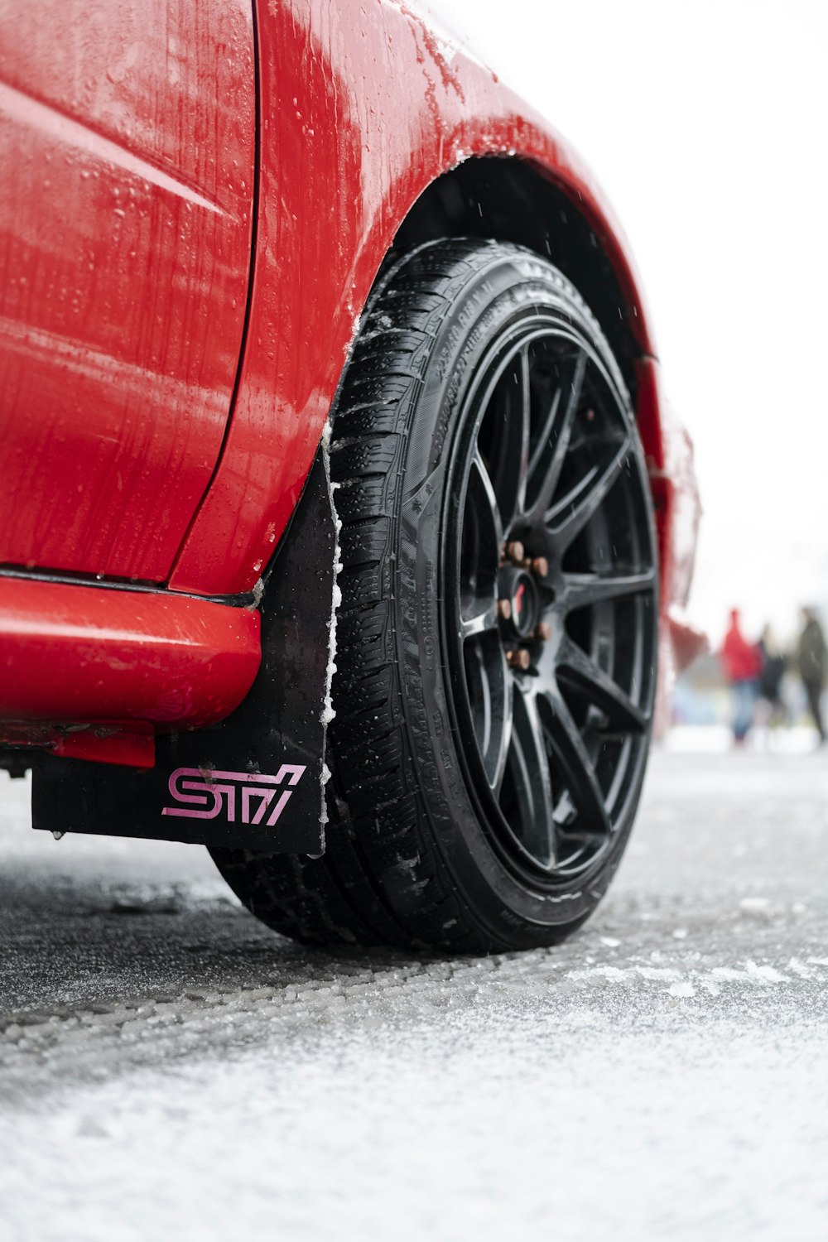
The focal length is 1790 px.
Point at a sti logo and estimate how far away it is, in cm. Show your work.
Location: (226, 790)
Edges: (170, 795), (291, 791)
Apparent size = √((291 − 170)² + (795 − 791)²) = 121 px
Physical size ≈ 9.7 cm
Depth = focal length × physical size / apparent size = 1790 × 9.7 / 121 = 143.5 cm
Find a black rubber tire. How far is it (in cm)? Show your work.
Location: (402, 652)
Edges: (402, 945), (437, 245)
Apparent size = √((437 − 402)² + (945 − 245)²) = 701 px
Physical size ≈ 59.1 cm
Depth = focal length × physical size / apparent size = 1790 × 59.1 / 701 = 150.9 cm
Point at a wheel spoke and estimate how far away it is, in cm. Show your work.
Location: (507, 436)
Edges: (503, 528), (522, 347)
Apparent size = √((522 − 503)² + (528 − 347)²) = 182 px
Physical size ≈ 17.3 cm
Depth = focal length × physical size / apparent size = 1790 × 17.3 / 182 = 170.1 cm
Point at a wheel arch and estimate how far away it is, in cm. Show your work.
Location: (535, 228)
Edges: (440, 174), (647, 333)
Apparent size = √((647 − 440)² + (333 − 174)²) = 261 px
Physical size ≈ 26.8 cm
Depth = focal length × physical size / apparent size = 1790 × 26.8 / 261 = 183.8 cm
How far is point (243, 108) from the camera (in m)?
1.37
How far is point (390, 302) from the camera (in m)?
1.59
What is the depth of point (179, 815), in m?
1.46
